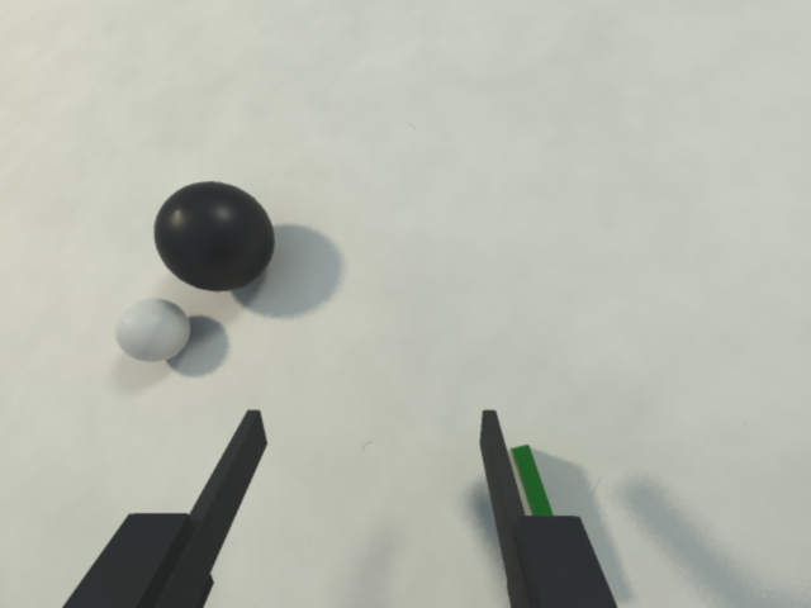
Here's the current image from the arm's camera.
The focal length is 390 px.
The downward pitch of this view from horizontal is 67°.
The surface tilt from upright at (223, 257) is 26°.
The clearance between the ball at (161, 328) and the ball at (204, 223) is 2 cm.
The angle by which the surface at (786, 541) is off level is 0°.
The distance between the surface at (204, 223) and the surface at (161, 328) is 7 cm.
